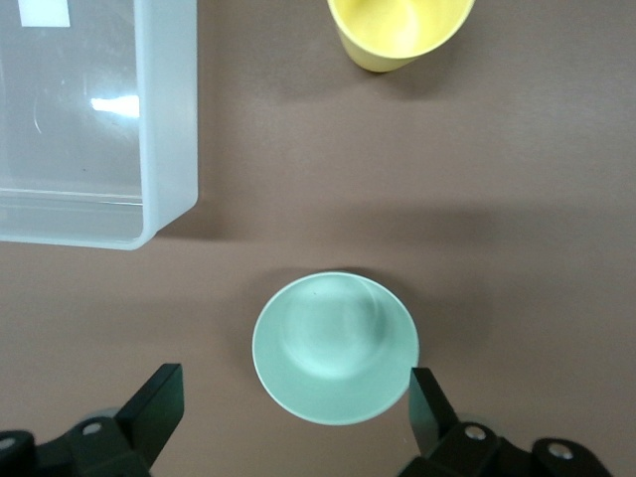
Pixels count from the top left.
Prompt: How far apart sideways are the gripper tips and the bowl at column 336, row 348, and in what direction?
Response: Right by 0.023m

Prompt: Does the cup at column 397, row 31 lie left or right of the jaws?
Response: Right

Prompt: What distance along the pointing axis separates the jaws from the cup at column 397, row 31?
Response: Approximately 0.124m

Prompt: How far forward along the tool axis does the bowl at column 336, row 348 sit relative to the gripper's fingertips?
Response: Approximately 0.158m

Prompt: To point my fingers straight at the cup at column 397, row 31, up or down in my image?
Response: Up

